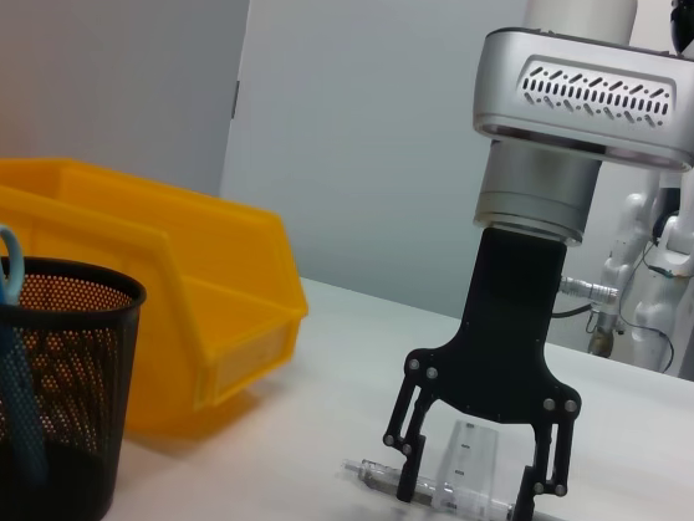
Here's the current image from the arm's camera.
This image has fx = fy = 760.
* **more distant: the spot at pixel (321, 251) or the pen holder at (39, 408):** spot at pixel (321, 251)
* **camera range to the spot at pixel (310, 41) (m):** 0.873
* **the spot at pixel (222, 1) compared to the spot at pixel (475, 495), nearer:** spot at pixel (475, 495)
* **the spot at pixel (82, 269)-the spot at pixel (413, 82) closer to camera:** spot at pixel (82, 269)
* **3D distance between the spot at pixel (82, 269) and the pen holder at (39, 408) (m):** 0.083
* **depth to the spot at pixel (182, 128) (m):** 0.790
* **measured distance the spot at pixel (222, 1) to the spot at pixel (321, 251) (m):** 0.305
